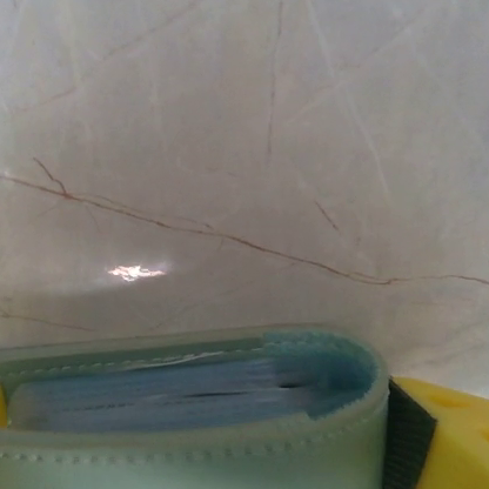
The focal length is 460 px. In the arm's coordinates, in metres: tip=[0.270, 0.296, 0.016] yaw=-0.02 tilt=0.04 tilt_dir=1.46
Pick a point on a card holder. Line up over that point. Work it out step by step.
Card holder: at (186, 451)
Where the gripper would land: (187, 403)
Gap right in the image: about 0.000 m
Gap up in the image: about 0.011 m (as if seen from straight overhead; perspective puts the point's pixel below the landing spot)
Image right, in the arm's axes = (cos(yaw), sin(yaw)) = (cos(-0.02), sin(-0.02)) = (1.000, -0.020)
Image up, in the arm's axes = (-sin(yaw), cos(yaw)) = (0.020, 1.000)
Move = gap right * image right + gap up * image up = 0.000 * (1.000, -0.020) + 0.011 * (0.020, 1.000) = (0.000, 0.011) m
Goal = tip + move = (0.270, 0.296) + (0.000, 0.011) = (0.270, 0.307) m
Distance to move = sqrt(0.000^2 + 0.011^2) = 0.011 m
Already lined up (within 0.02 m)? 0.011 < 0.02, so yes
